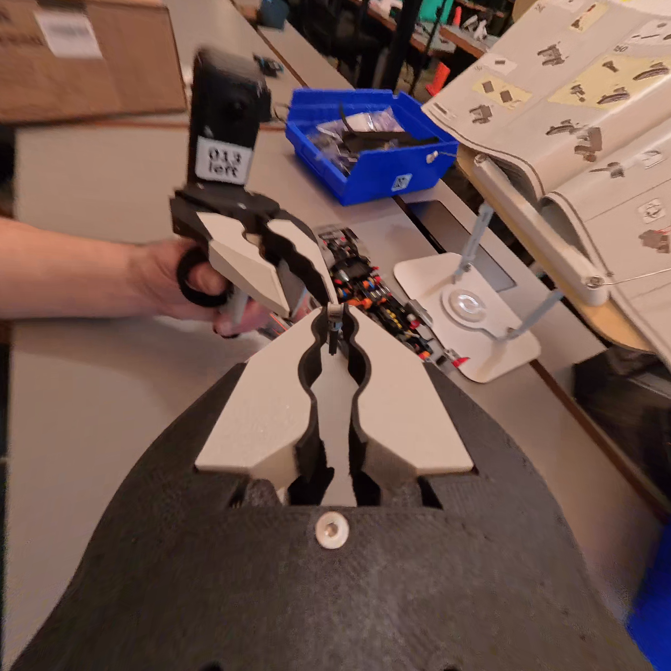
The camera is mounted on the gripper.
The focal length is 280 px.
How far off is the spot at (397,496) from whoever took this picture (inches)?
Roughly 2.3 inches from the viewpoint.
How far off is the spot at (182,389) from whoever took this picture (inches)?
Roughly 11.5 inches from the viewpoint.
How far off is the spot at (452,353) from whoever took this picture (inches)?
Roughly 13.9 inches from the viewpoint.
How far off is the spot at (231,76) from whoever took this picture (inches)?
Roughly 6.9 inches from the viewpoint.
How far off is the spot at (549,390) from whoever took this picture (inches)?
Roughly 15.9 inches from the viewpoint.
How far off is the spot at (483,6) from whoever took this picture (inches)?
Roughly 146.3 inches from the viewpoint.
